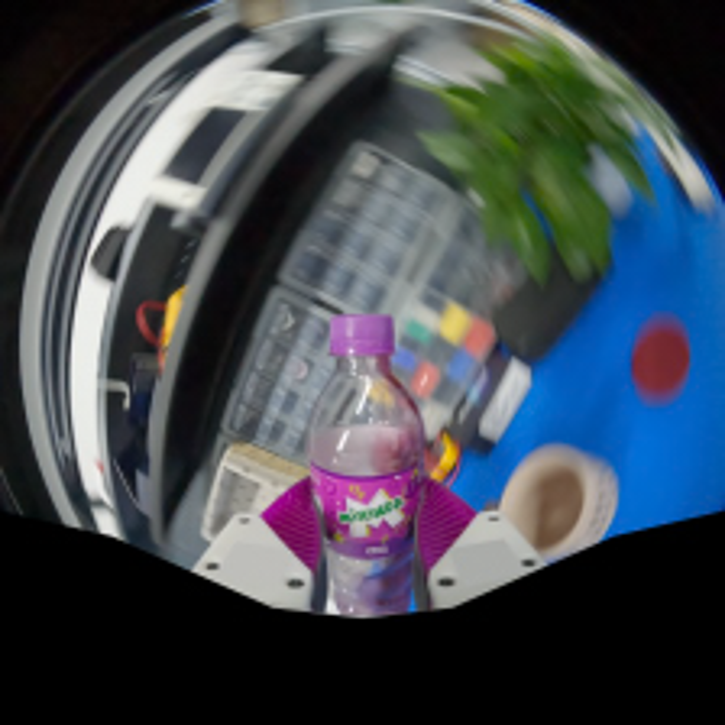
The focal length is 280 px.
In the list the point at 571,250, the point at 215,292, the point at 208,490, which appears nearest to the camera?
the point at 571,250

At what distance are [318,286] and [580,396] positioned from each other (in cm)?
39.1

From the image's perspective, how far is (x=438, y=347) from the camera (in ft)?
1.32

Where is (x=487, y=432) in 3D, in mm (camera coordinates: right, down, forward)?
(171, 98, 358)

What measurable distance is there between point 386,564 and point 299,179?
525mm

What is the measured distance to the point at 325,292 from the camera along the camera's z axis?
41.8cm

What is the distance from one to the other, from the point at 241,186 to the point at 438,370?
0.36 m

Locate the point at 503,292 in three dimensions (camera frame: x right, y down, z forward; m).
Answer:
(0.248, -0.122, 0.449)

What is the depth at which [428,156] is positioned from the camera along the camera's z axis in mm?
528

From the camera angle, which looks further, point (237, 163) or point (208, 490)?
point (208, 490)

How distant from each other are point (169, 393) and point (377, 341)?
31.5 centimetres

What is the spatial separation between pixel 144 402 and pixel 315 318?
1.455 feet

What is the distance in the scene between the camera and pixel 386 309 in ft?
1.43

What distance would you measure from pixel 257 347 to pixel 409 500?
1.235 ft

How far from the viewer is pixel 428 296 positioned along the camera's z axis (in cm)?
39.6

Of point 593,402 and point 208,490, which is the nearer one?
point 593,402

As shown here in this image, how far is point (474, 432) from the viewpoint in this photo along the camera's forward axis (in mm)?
357

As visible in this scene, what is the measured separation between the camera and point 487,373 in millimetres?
384

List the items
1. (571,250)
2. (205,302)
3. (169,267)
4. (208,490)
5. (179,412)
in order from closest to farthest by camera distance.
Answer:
(571,250), (205,302), (179,412), (169,267), (208,490)

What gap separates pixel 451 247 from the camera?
425 millimetres

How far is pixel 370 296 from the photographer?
1.406 ft

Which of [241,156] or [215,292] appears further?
[215,292]

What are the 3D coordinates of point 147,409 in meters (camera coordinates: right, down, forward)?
(-0.490, 0.109, 0.495)
